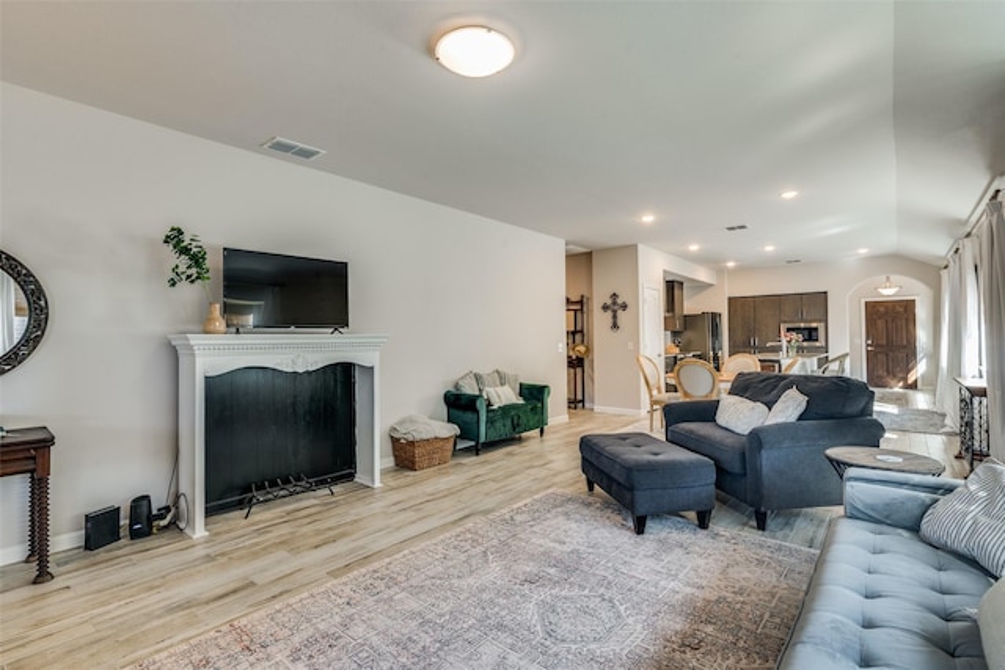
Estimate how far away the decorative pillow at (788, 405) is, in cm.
343.2
